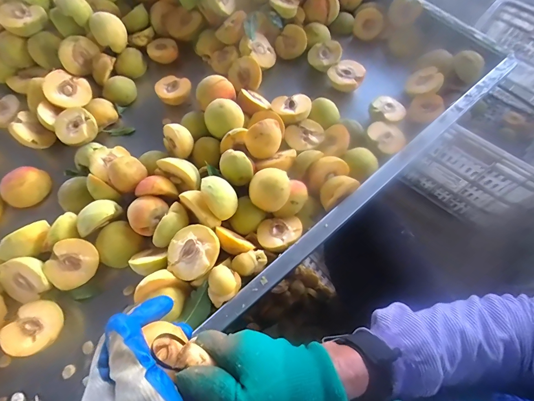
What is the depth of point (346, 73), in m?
0.524
